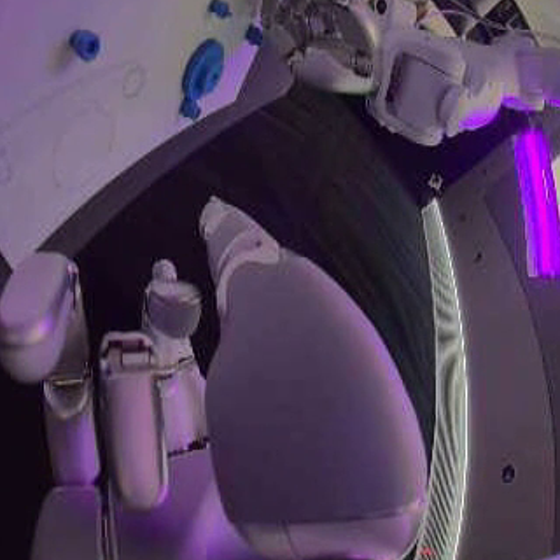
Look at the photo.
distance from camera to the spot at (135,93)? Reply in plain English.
About 15.9 cm.

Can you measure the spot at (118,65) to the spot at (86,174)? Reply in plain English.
It's about 8.4 cm.

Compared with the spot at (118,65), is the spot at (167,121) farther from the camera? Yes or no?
yes

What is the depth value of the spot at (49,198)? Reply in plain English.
About 12.5 cm.

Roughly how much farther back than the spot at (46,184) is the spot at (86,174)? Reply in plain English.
The spot at (86,174) is farther by 4.2 cm.

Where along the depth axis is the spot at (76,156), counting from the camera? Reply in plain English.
The spot at (76,156) sits about 13.3 cm away.

